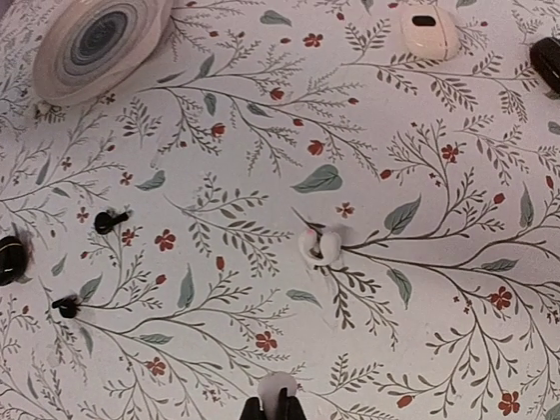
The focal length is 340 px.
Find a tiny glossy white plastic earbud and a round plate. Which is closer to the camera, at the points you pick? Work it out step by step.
Tiny glossy white plastic earbud: at (330, 240), depth ≈ 20.8 cm
Round plate: at (102, 37), depth ≈ 29.5 cm
Depths: 20.8 < 29.5
Closer: tiny glossy white plastic earbud
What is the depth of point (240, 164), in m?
0.244
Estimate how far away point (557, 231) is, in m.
0.184
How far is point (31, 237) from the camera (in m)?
0.284
